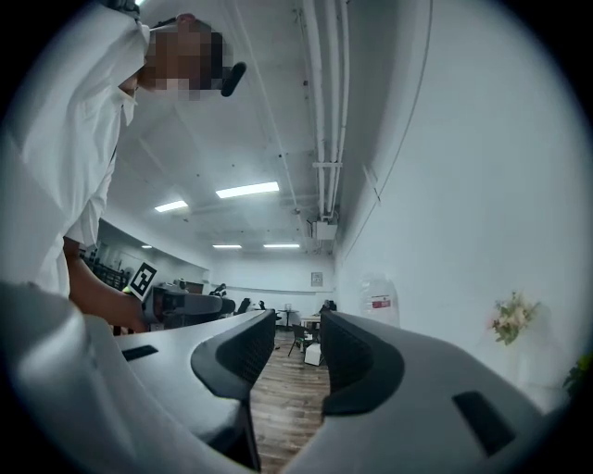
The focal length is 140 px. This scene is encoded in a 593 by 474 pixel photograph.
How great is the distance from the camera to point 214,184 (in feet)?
10.285

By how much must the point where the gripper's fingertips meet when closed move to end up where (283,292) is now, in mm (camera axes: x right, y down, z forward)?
(-526, 1961, 5089)

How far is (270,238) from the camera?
5328 mm

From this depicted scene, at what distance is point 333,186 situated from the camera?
81.52 inches

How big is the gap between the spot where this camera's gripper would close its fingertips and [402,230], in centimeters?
118.9

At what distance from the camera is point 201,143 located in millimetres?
2151

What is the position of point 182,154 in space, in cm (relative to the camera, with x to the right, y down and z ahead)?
(-255.1, -191.8, 227.5)

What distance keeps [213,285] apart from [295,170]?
5707mm

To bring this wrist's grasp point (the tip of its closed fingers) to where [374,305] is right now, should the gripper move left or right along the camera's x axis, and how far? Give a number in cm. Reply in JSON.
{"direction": "right", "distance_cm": 66.3}

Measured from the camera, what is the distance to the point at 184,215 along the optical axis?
13.580 feet

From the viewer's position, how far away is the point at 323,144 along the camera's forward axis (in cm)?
145.7

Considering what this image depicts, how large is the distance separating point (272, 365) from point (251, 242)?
4495 mm

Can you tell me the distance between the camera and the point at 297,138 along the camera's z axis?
2.190m

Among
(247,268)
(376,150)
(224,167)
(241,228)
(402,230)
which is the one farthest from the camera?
(247,268)

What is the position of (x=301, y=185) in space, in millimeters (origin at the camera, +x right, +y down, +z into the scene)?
(111, -1280, 3130)

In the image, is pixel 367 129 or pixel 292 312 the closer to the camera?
pixel 367 129

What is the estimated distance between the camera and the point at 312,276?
5.309m

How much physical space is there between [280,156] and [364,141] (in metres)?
1.618

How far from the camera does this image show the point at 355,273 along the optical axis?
2388mm

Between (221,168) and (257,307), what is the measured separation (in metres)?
4.873

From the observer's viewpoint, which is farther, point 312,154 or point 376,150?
point 312,154

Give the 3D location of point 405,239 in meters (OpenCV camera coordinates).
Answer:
(0.825, -0.007, 0.903)

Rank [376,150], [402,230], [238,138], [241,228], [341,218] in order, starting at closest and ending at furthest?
[402,230] → [376,150] → [238,138] → [341,218] → [241,228]

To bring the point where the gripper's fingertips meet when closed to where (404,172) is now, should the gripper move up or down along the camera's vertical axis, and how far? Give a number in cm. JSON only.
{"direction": "up", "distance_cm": 56.2}

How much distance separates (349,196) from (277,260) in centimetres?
390.6

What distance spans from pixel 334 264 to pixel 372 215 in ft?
13.454

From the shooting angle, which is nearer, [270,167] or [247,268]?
[270,167]
